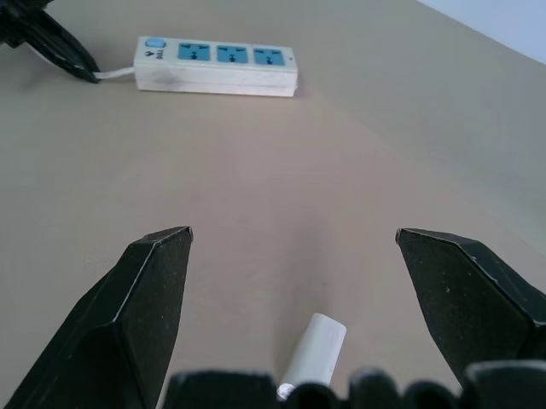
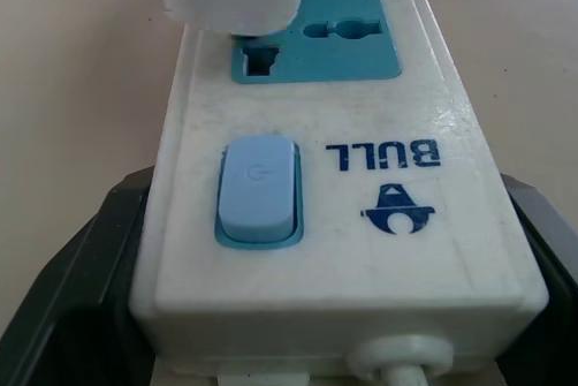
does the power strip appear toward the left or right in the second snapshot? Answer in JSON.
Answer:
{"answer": "right"}
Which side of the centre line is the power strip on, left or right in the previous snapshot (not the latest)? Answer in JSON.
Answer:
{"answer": "left"}
